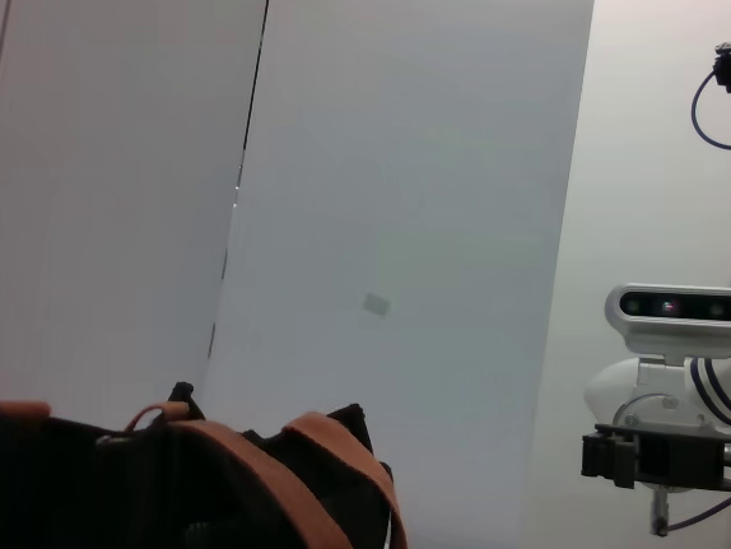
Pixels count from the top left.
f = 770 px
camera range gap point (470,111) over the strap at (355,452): 561 mm
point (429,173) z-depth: 951 mm
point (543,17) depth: 945 mm
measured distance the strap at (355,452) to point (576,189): 618 mm
